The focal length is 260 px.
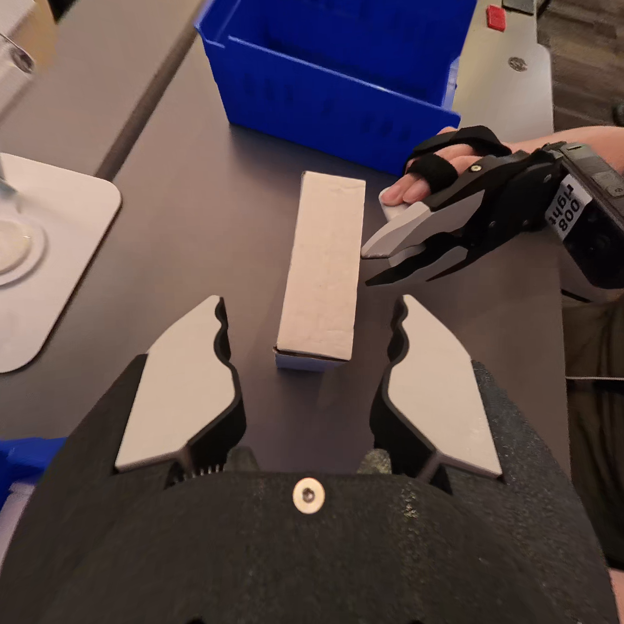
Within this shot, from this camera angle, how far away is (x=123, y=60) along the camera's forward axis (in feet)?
1.192

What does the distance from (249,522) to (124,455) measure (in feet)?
0.112

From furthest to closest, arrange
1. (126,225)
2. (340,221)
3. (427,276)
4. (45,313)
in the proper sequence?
(126,225), (45,313), (427,276), (340,221)

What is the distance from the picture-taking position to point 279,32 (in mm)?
399

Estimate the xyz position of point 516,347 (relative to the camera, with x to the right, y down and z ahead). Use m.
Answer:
(0.244, 0.042, 0.312)

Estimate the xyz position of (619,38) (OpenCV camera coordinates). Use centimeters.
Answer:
(211.7, -188.2, 180.1)

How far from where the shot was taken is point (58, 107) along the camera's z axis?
33.1cm

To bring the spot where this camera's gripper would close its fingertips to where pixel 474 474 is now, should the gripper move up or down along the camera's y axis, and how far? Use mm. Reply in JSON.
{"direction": "down", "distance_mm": 44}

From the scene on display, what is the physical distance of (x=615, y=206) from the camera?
0.524ft

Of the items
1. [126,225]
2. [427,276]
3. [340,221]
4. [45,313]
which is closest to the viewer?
[340,221]

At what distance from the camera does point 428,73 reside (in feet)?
1.312

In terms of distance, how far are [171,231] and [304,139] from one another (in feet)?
0.686

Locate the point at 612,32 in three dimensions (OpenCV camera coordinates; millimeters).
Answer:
(2081, -1935, 1812)

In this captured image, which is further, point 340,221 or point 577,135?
point 577,135

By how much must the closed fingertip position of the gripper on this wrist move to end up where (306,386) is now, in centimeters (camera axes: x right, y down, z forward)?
(-0.4, 8.6, 12.9)

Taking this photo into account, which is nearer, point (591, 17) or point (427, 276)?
point (427, 276)

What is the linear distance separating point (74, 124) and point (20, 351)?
0.282 meters

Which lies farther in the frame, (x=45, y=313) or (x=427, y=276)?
(x=45, y=313)

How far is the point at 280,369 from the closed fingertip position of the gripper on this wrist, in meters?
0.151

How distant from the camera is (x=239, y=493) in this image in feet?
0.162

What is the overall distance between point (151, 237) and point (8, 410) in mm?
206

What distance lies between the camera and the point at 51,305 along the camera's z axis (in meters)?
0.262

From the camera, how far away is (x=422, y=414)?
6.9 centimetres

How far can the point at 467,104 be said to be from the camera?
0.418 m

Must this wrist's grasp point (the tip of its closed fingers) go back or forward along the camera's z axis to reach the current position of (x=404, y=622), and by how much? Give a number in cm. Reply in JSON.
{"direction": "back", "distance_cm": 10.7}

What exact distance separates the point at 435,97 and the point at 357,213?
13.06 inches

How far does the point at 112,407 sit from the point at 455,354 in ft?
0.341
